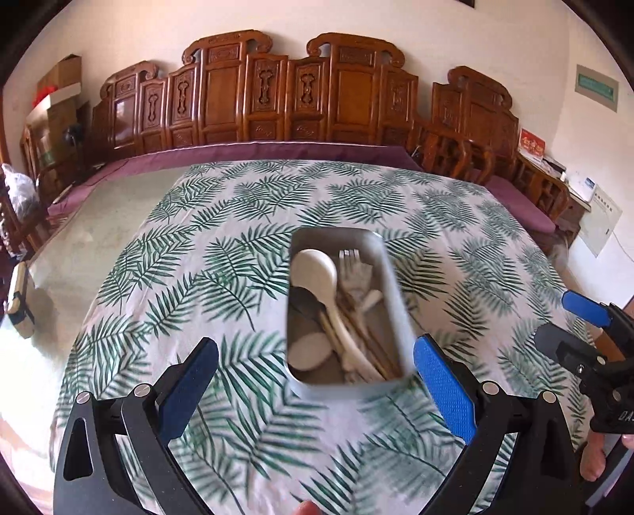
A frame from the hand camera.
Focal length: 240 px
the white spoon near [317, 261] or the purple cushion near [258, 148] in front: white spoon
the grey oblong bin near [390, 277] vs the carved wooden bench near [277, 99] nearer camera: grey oblong bin
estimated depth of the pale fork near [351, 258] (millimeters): 305
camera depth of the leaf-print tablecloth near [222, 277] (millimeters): 320
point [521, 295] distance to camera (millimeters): 328
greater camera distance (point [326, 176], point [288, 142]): point [288, 142]
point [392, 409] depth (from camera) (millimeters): 210
